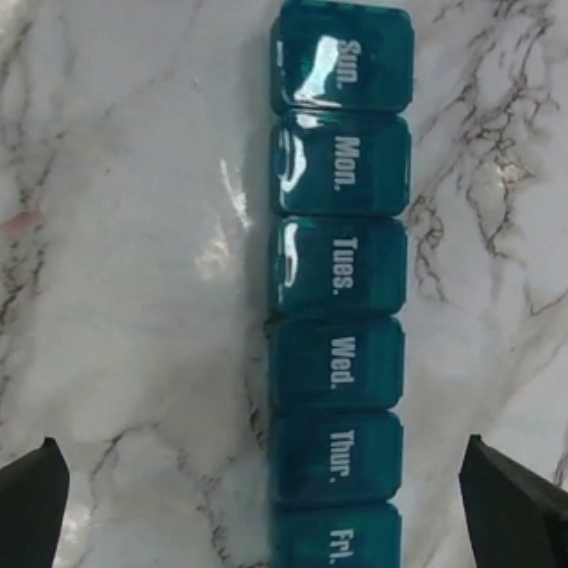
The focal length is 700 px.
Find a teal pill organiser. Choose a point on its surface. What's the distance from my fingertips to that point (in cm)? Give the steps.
Where the fingertips would meet: at (260, 468), depth ≈ 14.9 cm
Teal pill organiser: at (333, 265), depth ≈ 20.1 cm
Ahead = object depth - fingertip depth = 20.1 - 14.9 = 5.2 cm
Right of the fingertips ≈ 1.9 cm
Down from the fingertips ≈ -5.1 cm
Distance = √(ahead² + right² + down²) = √(5.2² + 1.9² + (-5.1)²) = 7.5 cm
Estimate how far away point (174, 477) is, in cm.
22.4
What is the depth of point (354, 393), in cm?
20.9
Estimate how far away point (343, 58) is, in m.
0.191
